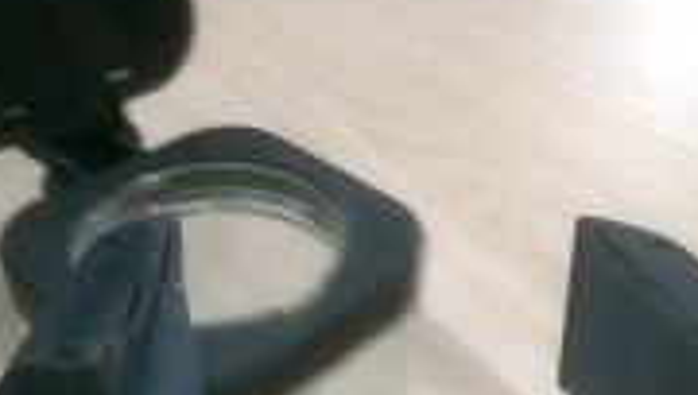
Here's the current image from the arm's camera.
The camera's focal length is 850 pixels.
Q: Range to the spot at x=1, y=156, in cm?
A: It's roughly 34.8 cm from the lens.
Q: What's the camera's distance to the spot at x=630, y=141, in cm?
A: About 36.8 cm from the camera.
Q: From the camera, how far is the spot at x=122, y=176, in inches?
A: It's roughly 7.4 in from the lens.
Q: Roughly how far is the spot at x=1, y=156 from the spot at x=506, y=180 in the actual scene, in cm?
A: The distance is about 20.9 cm.
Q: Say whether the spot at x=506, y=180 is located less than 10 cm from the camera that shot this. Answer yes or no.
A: no
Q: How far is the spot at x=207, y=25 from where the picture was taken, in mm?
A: Around 460 mm.
